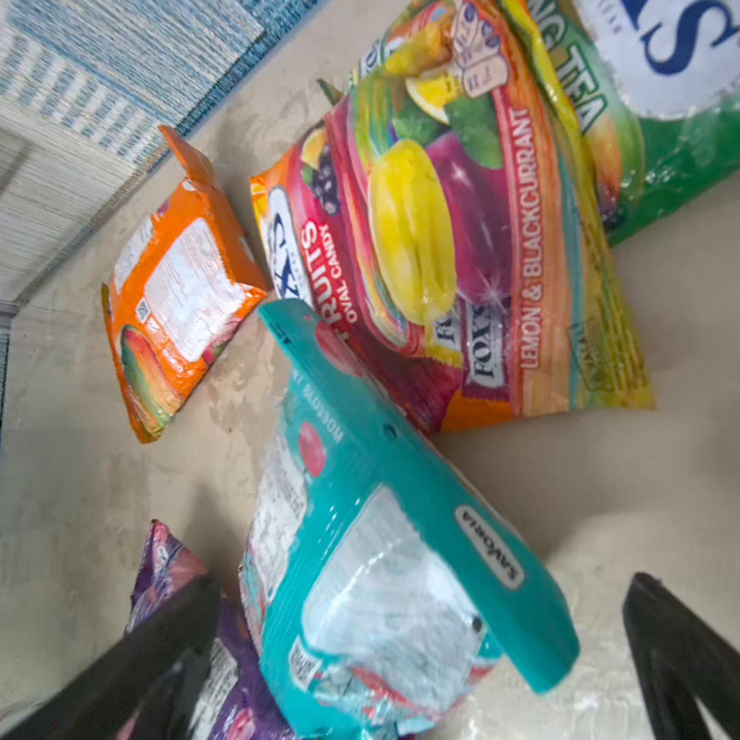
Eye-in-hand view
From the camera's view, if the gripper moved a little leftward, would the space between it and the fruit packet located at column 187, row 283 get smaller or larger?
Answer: smaller
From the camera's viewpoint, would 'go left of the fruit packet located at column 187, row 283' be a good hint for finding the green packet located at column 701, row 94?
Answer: no
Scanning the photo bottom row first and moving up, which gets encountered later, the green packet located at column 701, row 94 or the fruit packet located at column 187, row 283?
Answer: the green packet
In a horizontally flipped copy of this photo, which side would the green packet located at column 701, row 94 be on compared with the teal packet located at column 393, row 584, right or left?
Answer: left
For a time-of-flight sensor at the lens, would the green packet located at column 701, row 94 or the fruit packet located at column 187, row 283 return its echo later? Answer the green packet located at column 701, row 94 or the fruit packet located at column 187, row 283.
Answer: the fruit packet
